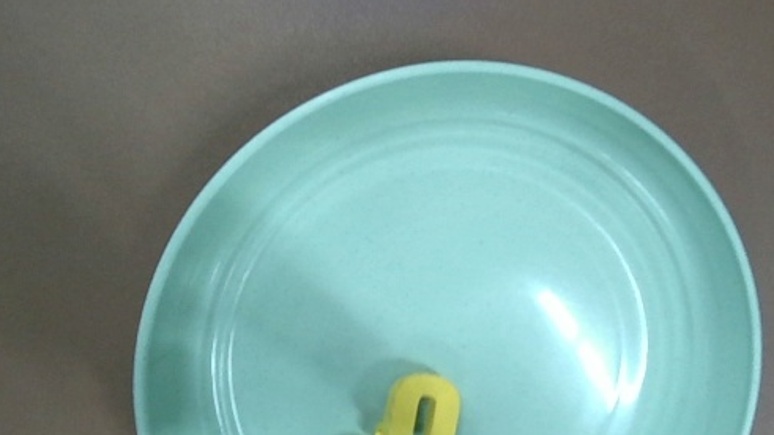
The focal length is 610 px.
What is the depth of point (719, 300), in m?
0.204
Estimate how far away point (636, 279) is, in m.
0.211
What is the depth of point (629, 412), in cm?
22.0
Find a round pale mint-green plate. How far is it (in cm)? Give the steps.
Pixel: (446, 366)
Opposite edges: (134, 363), (760, 363)
Size in the image = 760 - 134 = 626 px
Real size ≈ 19.4 cm
Distance from the camera = focal length × real size / size in the image = 610 × 19.4 / 626 = 18.9 cm
